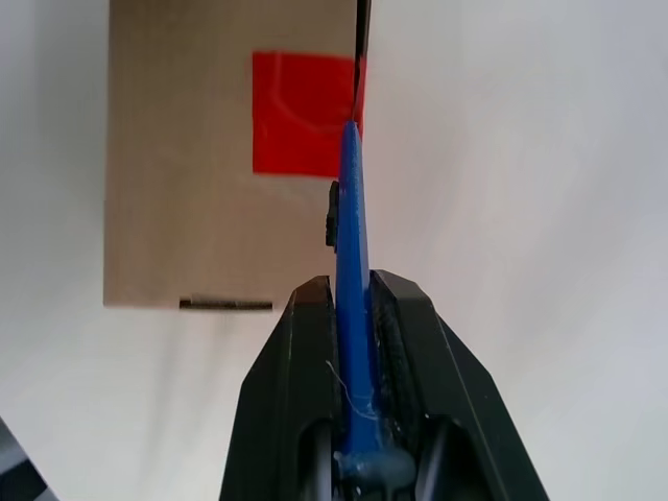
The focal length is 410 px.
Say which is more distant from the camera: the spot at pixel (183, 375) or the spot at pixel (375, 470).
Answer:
The spot at pixel (183, 375).
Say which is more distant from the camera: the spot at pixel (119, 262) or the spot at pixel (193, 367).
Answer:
The spot at pixel (193, 367).
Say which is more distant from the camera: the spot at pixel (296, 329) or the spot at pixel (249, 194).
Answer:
The spot at pixel (249, 194).
